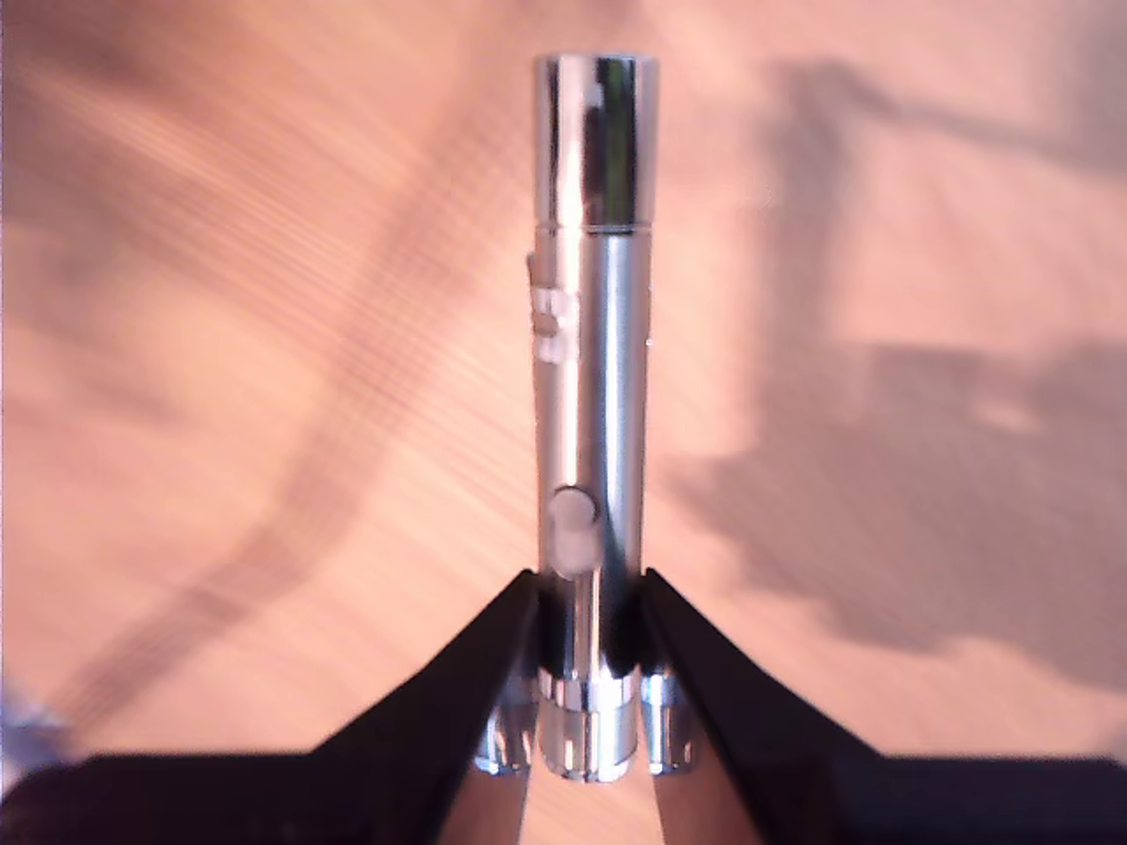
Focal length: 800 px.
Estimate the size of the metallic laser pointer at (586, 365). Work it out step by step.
True size ~ 9.9 cm
Endpoints: (573, 778), (597, 55)
Size in the image = sqrt((597 - 573)**2 + (778 - 55)**2) = 723 px
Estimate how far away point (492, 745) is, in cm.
9.1
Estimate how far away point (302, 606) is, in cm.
22.6
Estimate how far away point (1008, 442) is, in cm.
15.5
